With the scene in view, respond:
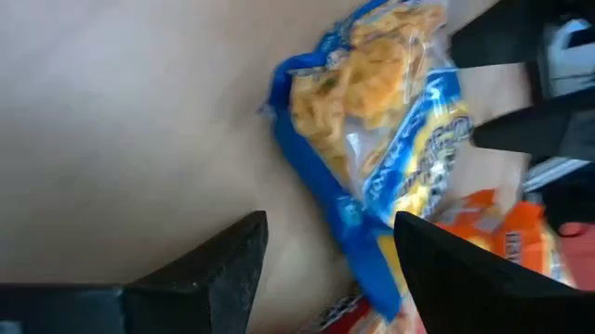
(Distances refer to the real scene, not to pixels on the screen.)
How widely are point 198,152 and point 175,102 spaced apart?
0.050 feet

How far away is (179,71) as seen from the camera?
3.28 inches

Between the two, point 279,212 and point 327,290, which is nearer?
point 279,212

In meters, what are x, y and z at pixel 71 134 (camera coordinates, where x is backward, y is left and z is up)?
(-0.067, 0.052, 0.008)

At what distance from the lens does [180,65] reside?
83mm

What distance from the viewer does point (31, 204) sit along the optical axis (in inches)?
2.50

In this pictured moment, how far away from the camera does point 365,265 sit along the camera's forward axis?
114mm

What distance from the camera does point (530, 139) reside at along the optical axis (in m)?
0.134

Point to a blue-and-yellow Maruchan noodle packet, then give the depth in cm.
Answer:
[373, 159], 10.8 cm

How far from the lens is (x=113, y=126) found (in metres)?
0.073

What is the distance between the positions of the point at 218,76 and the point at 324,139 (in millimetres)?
39

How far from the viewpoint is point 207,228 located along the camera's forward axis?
3.59 inches

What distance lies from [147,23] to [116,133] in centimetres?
3.0

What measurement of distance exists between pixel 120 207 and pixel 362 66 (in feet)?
0.283

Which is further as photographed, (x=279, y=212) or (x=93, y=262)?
(x=279, y=212)

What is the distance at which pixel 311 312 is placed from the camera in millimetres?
124

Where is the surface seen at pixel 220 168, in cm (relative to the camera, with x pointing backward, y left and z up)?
(-9.3, 2.5, 0.1)

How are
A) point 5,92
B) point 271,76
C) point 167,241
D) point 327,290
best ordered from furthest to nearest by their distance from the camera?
point 327,290 > point 271,76 > point 167,241 > point 5,92
